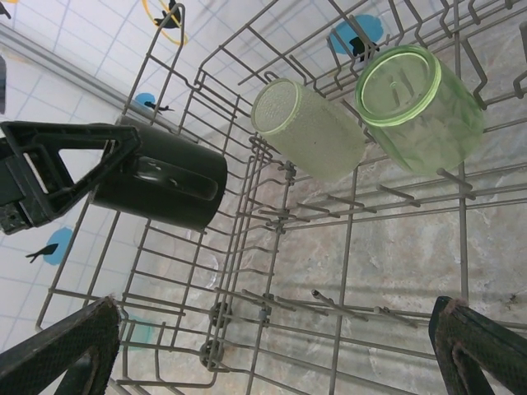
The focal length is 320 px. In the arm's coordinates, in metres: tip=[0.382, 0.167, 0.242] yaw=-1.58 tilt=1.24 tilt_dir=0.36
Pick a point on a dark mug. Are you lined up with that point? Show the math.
Dark mug: pixel (165, 185)
Spot straight below the gripper: (513, 382)
Offset right in the image ≈ -0.125 m
Offset up in the image ≈ 0.124 m
Image right, in the arm's axes = (cos(yaw), sin(yaw)) = (cos(-1.58), sin(-1.58)) = (-0.009, -1.000)
Image up, in the arm's axes = (-sin(yaw), cos(yaw)) = (1.000, -0.009)
Move = offset right × image right + offset up × image up = -0.125 × (-0.009, -1.000) + 0.124 × (1.000, -0.009) = (0.125, 0.124) m
New position = tip + move = (0.382, 0.167) + (0.125, 0.124) = (0.507, 0.291) m
Length of the move = √(0.125² + 0.124²) = 0.176 m
Lined up (within 0.02 m)? 0.176 ≥ 0.02, so no
